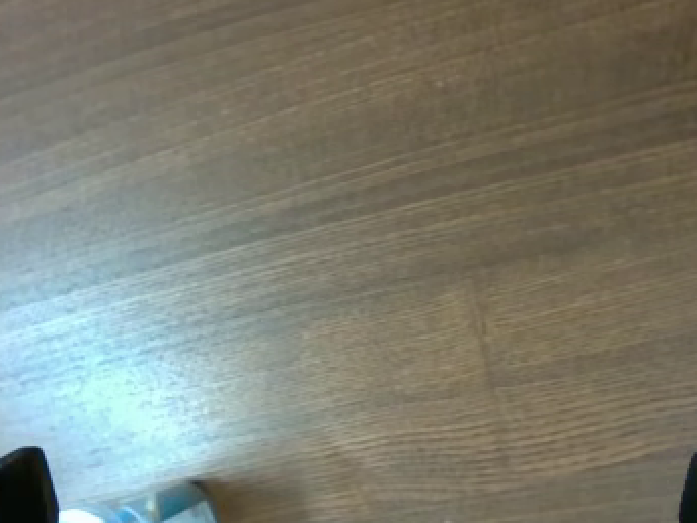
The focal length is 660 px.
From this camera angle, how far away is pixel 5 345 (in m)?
0.402

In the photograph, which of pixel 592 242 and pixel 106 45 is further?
pixel 106 45

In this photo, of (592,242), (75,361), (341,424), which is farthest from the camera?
(75,361)

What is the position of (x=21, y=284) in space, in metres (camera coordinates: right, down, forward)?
(-0.195, 0.014, 0.403)

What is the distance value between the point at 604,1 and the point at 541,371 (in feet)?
0.624

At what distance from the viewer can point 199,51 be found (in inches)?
15.19

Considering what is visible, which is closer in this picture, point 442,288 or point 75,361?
point 442,288

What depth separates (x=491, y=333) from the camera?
0.323 m

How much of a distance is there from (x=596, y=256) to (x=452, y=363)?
88 mm

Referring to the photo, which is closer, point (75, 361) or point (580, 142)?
point (580, 142)

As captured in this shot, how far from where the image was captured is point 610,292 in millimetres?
309

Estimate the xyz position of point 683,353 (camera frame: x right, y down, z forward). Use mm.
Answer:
(156, 43, 297)

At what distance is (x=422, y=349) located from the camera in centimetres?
33.2

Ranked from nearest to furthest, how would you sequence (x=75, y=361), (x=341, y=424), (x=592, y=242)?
(x=592, y=242) < (x=341, y=424) < (x=75, y=361)

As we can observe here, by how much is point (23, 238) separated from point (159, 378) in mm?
125

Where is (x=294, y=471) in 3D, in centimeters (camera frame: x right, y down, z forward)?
(-2.7, 10.8, 34.4)

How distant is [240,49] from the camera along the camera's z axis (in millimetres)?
379

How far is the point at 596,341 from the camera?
0.309 meters

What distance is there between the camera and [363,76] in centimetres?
35.6

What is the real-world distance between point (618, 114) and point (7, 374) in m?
0.372

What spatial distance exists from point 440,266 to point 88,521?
195mm

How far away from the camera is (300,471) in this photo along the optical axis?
0.343 m

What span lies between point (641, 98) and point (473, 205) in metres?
0.098
